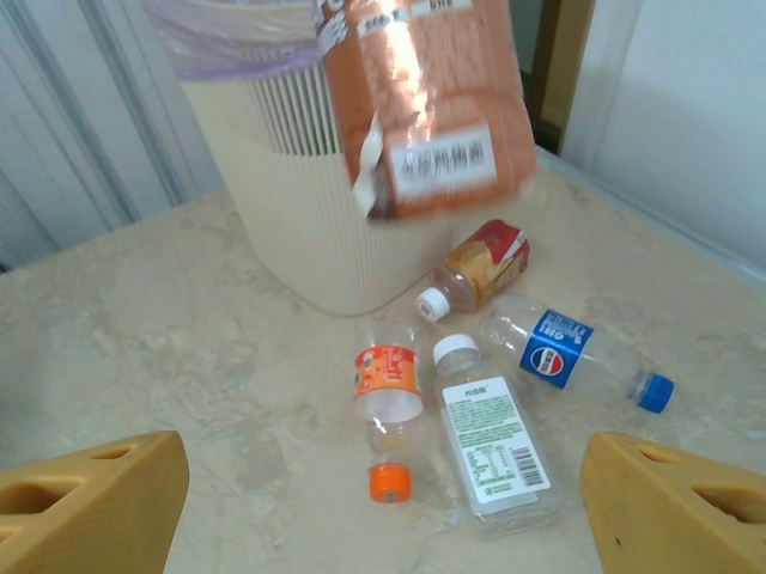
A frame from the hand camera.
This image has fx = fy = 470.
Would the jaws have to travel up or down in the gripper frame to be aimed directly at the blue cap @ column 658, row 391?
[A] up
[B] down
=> [B] down
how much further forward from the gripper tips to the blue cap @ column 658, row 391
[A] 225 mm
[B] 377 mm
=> [A] 225 mm
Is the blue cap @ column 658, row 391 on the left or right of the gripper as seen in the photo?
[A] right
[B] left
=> [A] right
